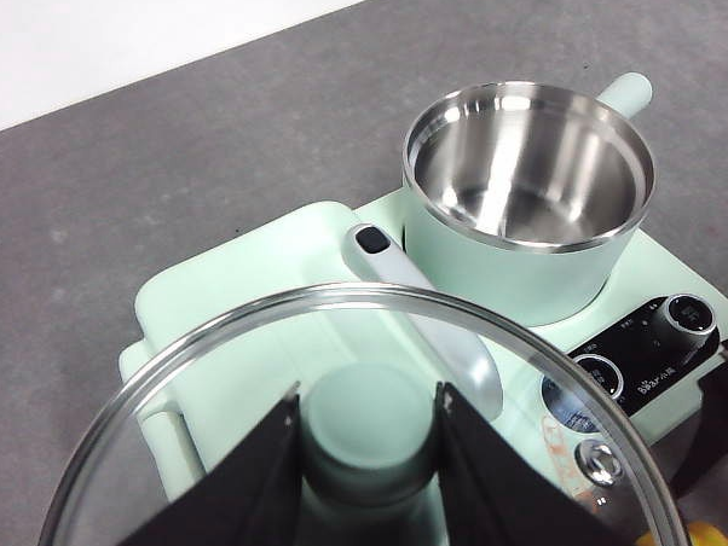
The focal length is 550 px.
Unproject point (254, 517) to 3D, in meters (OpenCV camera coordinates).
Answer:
(-0.015, 0.034, 0.076)

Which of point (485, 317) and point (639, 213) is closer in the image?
point (485, 317)

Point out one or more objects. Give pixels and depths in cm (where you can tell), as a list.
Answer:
- open small steamer (524,215): 42.4 cm
- glass lid (360,348)

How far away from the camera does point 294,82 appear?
0.650m

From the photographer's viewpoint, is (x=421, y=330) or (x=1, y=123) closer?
(x=421, y=330)

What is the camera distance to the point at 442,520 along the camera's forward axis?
113mm

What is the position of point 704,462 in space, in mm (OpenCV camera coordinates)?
(218, 122, 351)

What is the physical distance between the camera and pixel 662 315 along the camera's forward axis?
0.357 metres

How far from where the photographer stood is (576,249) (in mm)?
310

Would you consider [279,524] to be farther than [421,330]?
No

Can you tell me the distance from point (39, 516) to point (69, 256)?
22.7 cm

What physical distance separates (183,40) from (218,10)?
5.5cm

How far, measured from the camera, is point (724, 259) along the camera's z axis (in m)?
0.471

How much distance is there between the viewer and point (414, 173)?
359 millimetres

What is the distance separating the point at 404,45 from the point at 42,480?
0.593 metres

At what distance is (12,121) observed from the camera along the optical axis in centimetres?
61.4

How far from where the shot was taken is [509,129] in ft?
1.323

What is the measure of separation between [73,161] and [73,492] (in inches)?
20.66
